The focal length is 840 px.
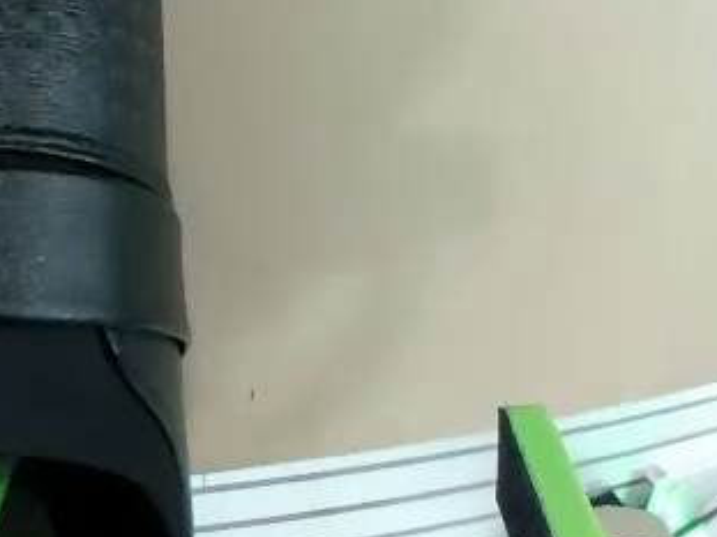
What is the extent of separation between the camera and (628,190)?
0.245m

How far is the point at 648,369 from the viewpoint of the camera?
286 mm

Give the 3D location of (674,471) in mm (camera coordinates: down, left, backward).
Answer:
(143, -224, -552)

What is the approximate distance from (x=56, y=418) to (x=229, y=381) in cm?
12.5

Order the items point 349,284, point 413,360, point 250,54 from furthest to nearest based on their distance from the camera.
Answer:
point 413,360
point 349,284
point 250,54

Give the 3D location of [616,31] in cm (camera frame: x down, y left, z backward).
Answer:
(-6.4, -7.2, -21.7)

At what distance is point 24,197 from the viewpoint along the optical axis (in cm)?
11.2

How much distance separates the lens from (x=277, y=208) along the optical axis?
212 millimetres

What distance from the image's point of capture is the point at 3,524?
0.369 ft

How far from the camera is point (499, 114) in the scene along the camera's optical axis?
0.717 feet

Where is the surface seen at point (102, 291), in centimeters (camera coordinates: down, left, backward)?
(0.4, 3.7, -11.7)

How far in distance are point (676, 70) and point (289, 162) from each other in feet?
0.385

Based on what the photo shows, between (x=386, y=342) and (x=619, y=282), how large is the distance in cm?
7.9

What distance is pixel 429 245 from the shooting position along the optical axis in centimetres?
23.2

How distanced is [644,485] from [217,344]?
41.9 centimetres

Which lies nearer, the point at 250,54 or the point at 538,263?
the point at 250,54

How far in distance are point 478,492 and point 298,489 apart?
0.382 feet

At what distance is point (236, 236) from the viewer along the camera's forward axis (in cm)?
21.3

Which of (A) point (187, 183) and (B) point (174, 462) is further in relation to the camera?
(A) point (187, 183)

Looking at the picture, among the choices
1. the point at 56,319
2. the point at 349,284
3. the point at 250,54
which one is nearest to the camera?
the point at 56,319

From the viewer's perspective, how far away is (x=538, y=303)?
25.5cm

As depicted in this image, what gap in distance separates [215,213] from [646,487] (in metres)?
0.446
